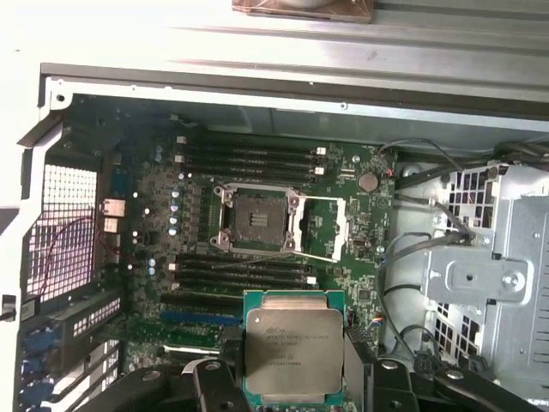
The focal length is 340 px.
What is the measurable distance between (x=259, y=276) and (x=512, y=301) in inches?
9.34

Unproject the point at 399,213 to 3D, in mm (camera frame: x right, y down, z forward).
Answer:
(142, 3, 385)

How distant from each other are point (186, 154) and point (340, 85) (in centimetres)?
20.6

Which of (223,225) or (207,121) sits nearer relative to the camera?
(207,121)

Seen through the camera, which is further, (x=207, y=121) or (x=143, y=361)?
(x=143, y=361)

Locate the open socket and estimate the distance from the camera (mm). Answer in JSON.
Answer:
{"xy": [258, 219], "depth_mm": 373}

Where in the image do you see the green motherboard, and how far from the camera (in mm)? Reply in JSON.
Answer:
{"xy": [155, 223], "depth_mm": 379}

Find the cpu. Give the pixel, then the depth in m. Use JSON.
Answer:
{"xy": [293, 350], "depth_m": 0.145}

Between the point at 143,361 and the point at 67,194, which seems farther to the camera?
the point at 143,361

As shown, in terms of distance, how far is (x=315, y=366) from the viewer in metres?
0.146

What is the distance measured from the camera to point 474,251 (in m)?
0.287

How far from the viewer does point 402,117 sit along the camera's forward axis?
0.728ft

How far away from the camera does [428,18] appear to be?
384 mm

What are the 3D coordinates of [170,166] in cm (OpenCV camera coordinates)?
(-11.6, -4.9, 37.7)

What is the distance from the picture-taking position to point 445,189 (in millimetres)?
384

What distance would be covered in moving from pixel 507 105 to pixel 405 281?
22.2 centimetres

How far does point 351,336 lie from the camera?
13.7 centimetres

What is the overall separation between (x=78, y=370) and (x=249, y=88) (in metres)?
0.285

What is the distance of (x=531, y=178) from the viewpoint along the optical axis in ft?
0.930

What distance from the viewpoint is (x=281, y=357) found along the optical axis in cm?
14.5
